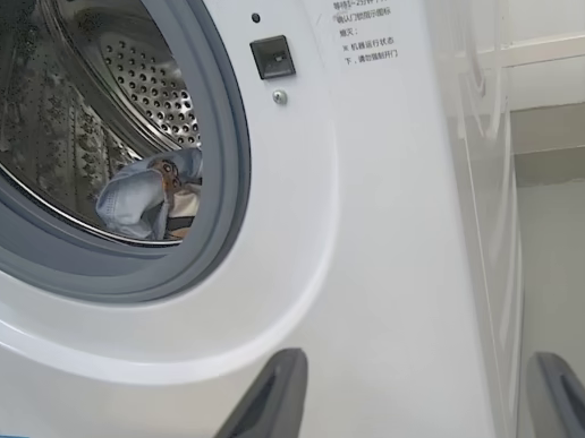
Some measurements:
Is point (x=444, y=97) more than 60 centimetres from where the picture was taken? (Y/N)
N

